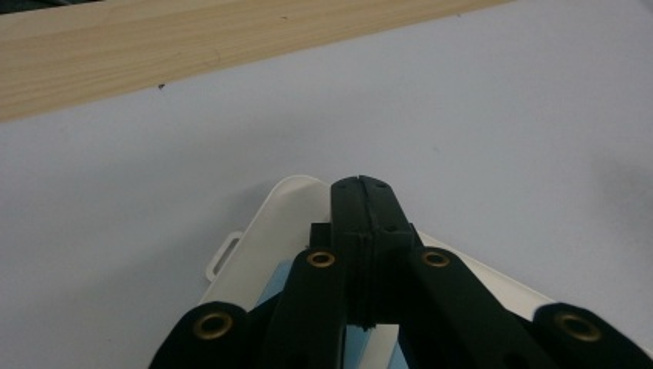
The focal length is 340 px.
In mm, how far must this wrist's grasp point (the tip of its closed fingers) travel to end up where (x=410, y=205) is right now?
53

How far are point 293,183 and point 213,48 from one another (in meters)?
0.14

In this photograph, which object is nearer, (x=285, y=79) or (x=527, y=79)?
(x=285, y=79)

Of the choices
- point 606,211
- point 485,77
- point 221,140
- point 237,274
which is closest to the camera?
point 237,274

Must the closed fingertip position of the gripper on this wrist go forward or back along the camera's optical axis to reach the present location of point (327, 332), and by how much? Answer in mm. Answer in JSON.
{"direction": "back", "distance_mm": 61}

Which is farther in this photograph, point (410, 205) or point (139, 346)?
point (410, 205)

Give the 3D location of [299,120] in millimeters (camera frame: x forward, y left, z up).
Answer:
(167, 14, 32)

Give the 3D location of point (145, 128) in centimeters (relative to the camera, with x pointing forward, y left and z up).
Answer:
(15.1, 8.2, 2.6)

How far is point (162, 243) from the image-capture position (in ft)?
0.43

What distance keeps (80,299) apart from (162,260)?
0.094 feet

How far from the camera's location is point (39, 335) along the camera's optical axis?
0.11m

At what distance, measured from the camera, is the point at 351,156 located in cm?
16.4

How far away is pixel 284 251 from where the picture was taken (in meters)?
0.11

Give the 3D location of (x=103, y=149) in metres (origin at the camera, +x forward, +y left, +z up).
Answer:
(0.143, 0.096, 0.015)

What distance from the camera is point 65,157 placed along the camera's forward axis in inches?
5.47

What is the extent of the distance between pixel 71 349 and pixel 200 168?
0.08m

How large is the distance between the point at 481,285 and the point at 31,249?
0.492ft

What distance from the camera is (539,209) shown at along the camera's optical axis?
0.555 ft

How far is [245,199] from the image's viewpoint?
0.14 m

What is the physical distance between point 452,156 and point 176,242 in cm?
13.7

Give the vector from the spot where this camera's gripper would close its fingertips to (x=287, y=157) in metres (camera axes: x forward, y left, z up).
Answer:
(0.044, 0.028, 0.020)

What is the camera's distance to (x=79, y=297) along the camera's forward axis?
11.8 cm

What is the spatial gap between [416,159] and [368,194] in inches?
3.27

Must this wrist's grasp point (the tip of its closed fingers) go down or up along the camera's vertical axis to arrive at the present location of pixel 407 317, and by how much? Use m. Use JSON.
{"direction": "down", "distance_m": 0.022}

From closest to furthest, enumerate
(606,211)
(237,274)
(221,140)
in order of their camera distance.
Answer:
(237,274)
(221,140)
(606,211)

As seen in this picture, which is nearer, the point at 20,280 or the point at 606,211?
the point at 20,280

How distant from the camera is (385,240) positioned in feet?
0.26
